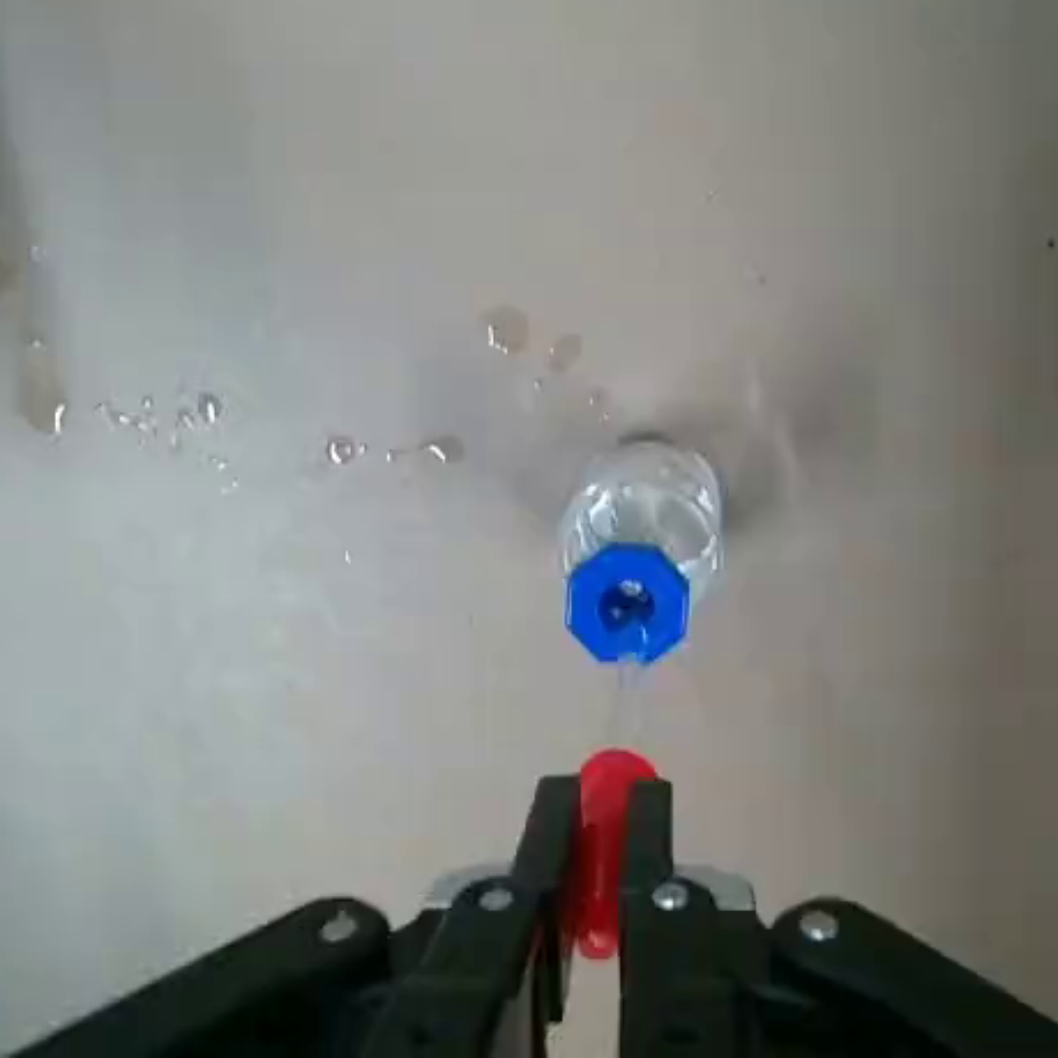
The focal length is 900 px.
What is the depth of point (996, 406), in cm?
33.2
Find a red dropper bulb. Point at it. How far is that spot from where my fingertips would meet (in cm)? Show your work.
Where the fingertips would meet: pixel (608, 821), depth: about 15.6 cm
Red dropper bulb: pixel (605, 780), depth: about 15.3 cm
Forward = object depth - fingertip depth = 15.3 - 15.6 = -0.3 cm
Right of the fingertips: about -0.1 cm
Down from the fingertips: about -0.8 cm
Total distance = sqrt(forward^2 + right^2 + down^2) = sqrt((-0.3)^2 + (-0.1)^2 + (-0.8)^2) = 0.9 cm
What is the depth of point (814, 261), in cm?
32.3
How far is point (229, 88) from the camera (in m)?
0.321
